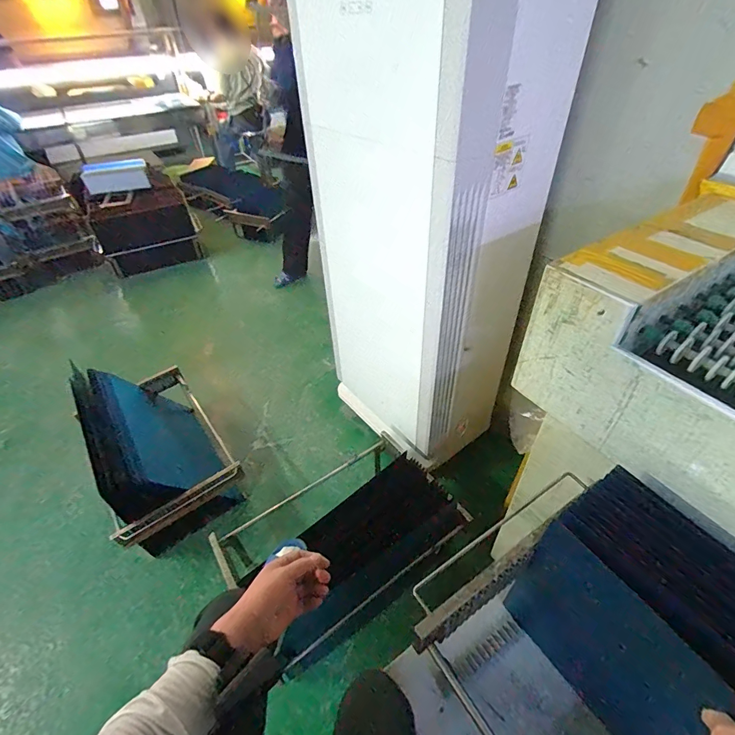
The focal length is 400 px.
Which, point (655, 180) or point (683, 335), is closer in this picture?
point (683, 335)

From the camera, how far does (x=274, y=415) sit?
1.872 meters

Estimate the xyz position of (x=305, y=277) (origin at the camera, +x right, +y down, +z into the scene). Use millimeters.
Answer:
(-425, -622, 2730)

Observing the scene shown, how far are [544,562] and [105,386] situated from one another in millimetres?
1525

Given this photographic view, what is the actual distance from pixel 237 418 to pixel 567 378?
171.2cm

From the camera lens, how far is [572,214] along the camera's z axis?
111.4cm

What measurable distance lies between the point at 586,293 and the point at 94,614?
64.54 inches

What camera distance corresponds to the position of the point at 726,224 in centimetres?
70.9

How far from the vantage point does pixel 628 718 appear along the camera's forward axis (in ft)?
2.073

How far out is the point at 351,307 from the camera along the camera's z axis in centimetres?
150.2

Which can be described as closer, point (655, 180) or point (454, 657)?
point (454, 657)

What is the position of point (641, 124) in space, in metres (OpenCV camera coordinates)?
(0.650, -0.577, 0.938)

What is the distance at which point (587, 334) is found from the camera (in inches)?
23.52

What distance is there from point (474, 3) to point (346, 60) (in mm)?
391

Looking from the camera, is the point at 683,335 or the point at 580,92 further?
the point at 580,92

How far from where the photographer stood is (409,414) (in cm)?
158.1

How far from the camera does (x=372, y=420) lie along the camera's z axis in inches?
66.73

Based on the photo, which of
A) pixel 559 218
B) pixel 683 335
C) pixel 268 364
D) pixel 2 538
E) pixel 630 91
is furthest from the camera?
pixel 268 364

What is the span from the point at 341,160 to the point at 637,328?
2.942 ft

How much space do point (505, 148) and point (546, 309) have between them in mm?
403

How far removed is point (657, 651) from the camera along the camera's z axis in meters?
0.649

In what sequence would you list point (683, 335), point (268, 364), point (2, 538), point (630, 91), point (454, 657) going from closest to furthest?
point (683, 335)
point (454, 657)
point (630, 91)
point (2, 538)
point (268, 364)

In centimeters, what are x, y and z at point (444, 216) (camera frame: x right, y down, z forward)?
(16.8, -32.8, 86.0)
